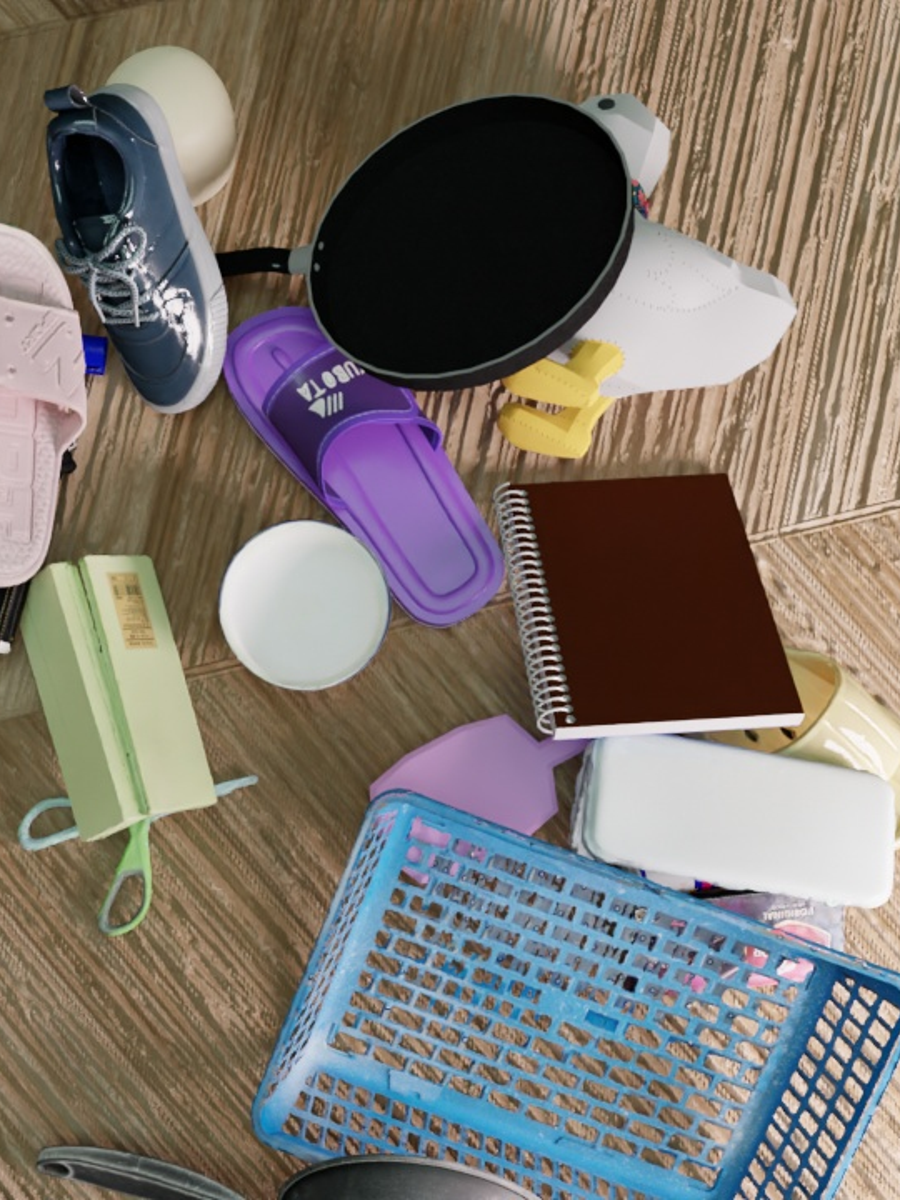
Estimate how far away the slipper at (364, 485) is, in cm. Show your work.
Opposite edges: (249, 318), (486, 604)
Physical span parallel to the image plane ≈ 26.0 cm
Apparent span = √((486 - 249)² + (604 - 318)²) = 371 px
Focal length ≈ 1530 px
Depth = focal length × physical span / apparent span = 1530 × 26.0 / 371 = 107.2 cm
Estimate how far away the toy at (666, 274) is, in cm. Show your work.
Opposite edges: (632, 95), (533, 453)
Physical span parallel to the image plane ≈ 25.9 cm
Apparent span = √((632 - 533)² + (453 - 95)²) = 371 px
Depth = focal length × physical span / apparent span = 1530 × 25.9 / 371 = 106.8 cm
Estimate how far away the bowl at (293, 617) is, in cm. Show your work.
Opposite edges: (217, 609), (390, 609)
Physical span parallel to the image plane ≈ 12.1 cm
Apparent span = 390 - 217 = 173 px
Depth = focal length × physical span / apparent span = 1530 × 12.1 / 173 = 107.0 cm
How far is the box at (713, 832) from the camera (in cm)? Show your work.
Opposite edges: (576, 793), (896, 842)
Physical span parallel to the image plane ≈ 21.2 cm
Apparent span = √((896 - 576)² + (842 - 793)²) = 324 px
Depth = focal length × physical span / apparent span = 1530 × 21.2 / 324 = 100.1 cm
